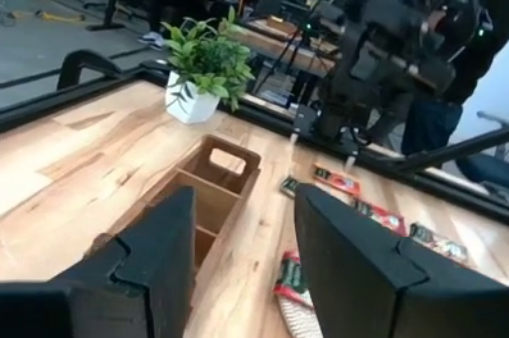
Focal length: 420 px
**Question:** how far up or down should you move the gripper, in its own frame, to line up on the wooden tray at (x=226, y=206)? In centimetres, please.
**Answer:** down by 14.7 cm

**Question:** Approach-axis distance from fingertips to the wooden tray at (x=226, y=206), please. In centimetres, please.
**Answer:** 25.7 cm

